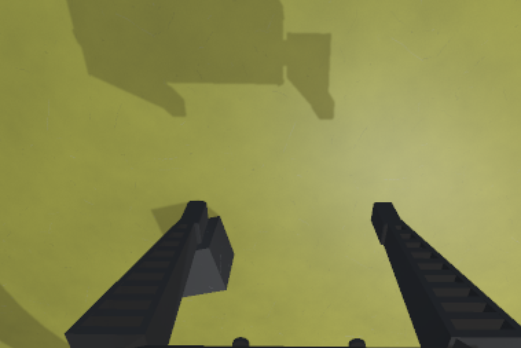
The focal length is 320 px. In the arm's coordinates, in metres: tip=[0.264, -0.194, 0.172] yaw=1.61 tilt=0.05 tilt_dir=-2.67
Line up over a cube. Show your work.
Cube: at (211, 262)
Where the gripper would land: (288, 154)
Error right in the image ≈ -0.059 m
Error up in the image ≈ -0.073 m
Image right, in the arm's axes = (cos(yaw), sin(yaw)) = (cos(1.61), sin(1.61)) = (-0.039, 0.999)
Image up, in the arm's axes = (-sin(yaw), cos(yaw)) = (-0.999, -0.039)
Move = error right × image right + error up × image up = -0.059 × (-0.039, 0.999) + (-0.073) × (-0.999, -0.039) = (0.075, -0.056) m
Target = tip + move = (0.264, -0.194) + (0.075, -0.056) = (0.339, -0.250) m
Distance to move = √(0.075² + (-0.056)²) = 0.094 m
Lined up to begin with (within 0.02 m)? 0.094 ≥ 0.02, so no
